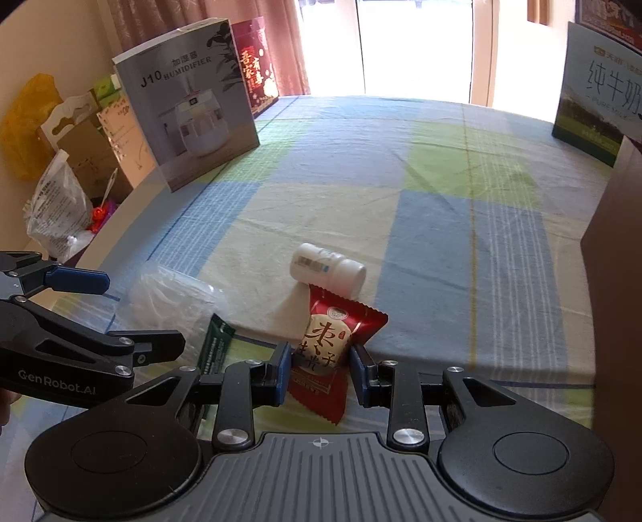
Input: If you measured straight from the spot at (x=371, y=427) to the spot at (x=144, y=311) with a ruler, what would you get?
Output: About 17.3 centimeters.
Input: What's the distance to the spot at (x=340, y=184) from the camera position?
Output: About 28.4 centimeters.
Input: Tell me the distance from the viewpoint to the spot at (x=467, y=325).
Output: About 17.7 centimeters.
